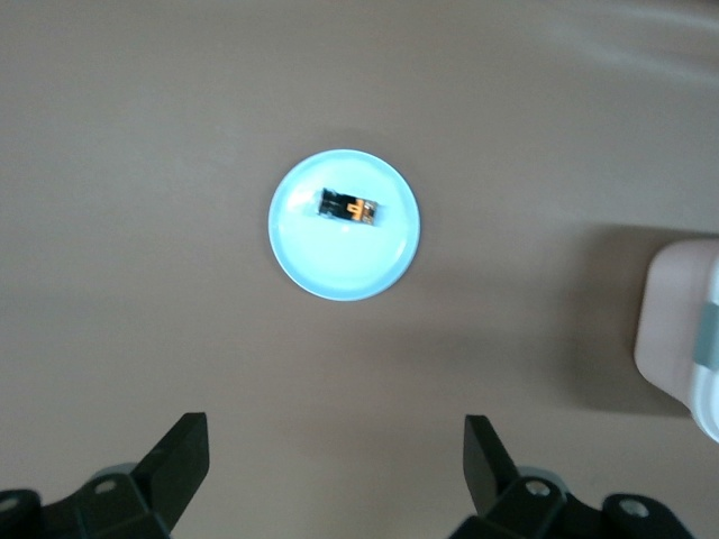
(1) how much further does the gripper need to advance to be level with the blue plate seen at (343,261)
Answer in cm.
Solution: I'd say 39.9 centimeters.
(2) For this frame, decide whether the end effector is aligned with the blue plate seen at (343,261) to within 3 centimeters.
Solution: no
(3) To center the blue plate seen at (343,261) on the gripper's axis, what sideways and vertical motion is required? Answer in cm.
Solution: The gripper should go 1.6 centimeters to the left and 4.4 centimeters up.
